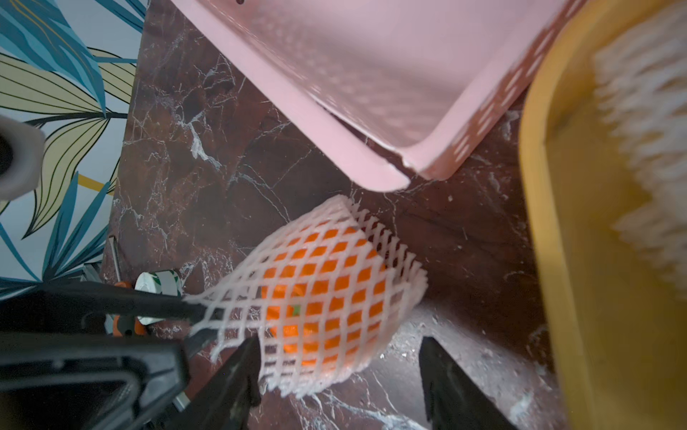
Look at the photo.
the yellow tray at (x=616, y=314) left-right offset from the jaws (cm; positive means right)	12.0
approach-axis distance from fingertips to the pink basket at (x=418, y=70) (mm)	112
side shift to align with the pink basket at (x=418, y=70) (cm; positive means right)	5.0
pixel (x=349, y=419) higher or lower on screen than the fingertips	lower
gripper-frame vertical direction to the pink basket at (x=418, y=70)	up
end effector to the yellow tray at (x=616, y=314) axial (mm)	13
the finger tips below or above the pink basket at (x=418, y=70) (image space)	below
